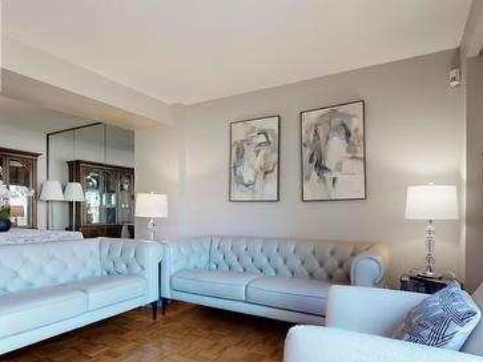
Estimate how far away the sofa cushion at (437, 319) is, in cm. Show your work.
Opposite edges: (397, 338), (456, 280)
True size ≈ 25.7 cm
Size in pixels = √((456 - 397)² + (338 - 280)²) = 83 px
Focal length ≈ 310 px
Depth = focal length × true size / size in pixels = 310 × 25.7 / 83 = 96.0 cm
